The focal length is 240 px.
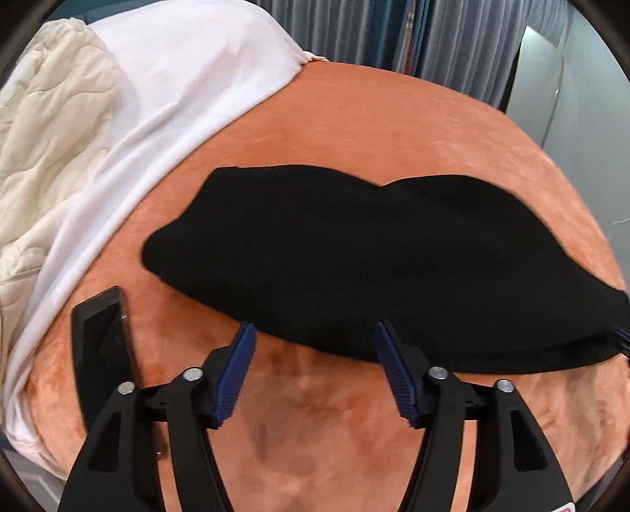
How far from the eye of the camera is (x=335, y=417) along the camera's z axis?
0.157 m

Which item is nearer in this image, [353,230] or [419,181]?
[353,230]

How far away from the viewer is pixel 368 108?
53.9 cm

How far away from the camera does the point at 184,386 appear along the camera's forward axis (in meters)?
0.066

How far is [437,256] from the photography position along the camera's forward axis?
231 mm

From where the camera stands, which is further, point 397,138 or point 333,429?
point 397,138

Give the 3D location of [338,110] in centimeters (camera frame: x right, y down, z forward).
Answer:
(5.0, -37.0, 50.1)

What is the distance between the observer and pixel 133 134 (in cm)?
25.4

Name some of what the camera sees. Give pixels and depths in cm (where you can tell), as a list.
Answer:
- black phone (104,347)
- black pants (354,256): 22.6 cm
- cream quilt (47,138)
- white sheet (165,98): 27.9 cm
- orange blanket (354,130): 43.2 cm

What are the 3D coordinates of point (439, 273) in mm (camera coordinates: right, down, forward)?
(122, 10, 222)

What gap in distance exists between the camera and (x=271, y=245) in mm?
224

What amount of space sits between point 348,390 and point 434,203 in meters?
0.245

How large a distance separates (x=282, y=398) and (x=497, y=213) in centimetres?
35.8

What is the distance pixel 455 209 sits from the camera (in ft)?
0.916

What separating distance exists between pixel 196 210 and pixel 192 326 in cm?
13.7

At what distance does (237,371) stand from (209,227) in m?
0.182

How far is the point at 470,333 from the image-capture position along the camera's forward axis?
19.1 cm

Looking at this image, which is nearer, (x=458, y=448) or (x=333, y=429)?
(x=458, y=448)
